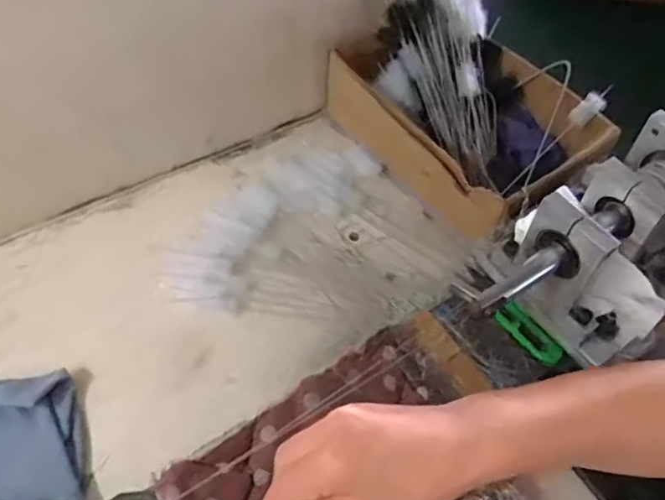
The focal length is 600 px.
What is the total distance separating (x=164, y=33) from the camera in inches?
23.33

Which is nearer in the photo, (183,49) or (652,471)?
(652,471)

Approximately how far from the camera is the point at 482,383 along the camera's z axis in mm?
482

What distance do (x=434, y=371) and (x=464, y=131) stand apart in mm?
296

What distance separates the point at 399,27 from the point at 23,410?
1.736 ft

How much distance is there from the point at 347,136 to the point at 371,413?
0.438 m

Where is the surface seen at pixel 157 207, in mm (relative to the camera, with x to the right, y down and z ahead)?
(-178, -44, 620)

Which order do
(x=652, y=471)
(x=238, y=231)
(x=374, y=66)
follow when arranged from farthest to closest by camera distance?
(x=374, y=66) → (x=238, y=231) → (x=652, y=471)

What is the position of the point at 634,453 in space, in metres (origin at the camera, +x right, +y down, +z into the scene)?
(0.179, 0.120, 0.351)

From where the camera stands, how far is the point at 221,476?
1.364 ft

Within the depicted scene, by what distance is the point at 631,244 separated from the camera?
46.5cm

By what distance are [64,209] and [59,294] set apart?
4.25 inches

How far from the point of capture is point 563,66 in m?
0.640

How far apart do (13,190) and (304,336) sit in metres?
0.314

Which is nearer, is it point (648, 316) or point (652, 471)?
point (652, 471)

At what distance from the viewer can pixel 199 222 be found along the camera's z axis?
603mm

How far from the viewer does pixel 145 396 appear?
509 mm

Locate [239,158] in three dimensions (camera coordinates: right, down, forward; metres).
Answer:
(-0.107, -0.104, 0.687)

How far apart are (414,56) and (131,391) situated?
1.466 ft

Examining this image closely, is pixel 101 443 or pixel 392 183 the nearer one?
pixel 101 443

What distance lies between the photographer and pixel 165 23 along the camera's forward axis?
583 millimetres

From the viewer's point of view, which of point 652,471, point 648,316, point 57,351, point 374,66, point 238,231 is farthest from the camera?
point 374,66

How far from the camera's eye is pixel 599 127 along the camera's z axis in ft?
1.979
